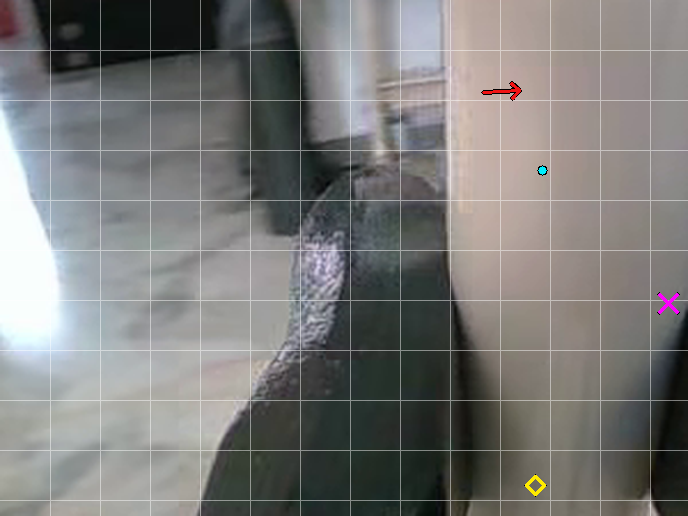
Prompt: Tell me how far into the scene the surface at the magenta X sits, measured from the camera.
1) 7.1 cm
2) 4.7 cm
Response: 1) 7.1 cm

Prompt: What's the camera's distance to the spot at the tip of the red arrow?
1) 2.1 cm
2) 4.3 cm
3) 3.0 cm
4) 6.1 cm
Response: 4) 6.1 cm

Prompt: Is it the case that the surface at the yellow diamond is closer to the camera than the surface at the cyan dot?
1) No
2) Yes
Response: 1) No

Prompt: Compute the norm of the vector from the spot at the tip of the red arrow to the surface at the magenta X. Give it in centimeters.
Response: 2.2 cm.

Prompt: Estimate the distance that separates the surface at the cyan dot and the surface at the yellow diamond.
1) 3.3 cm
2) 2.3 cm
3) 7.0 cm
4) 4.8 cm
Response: 1) 3.3 cm

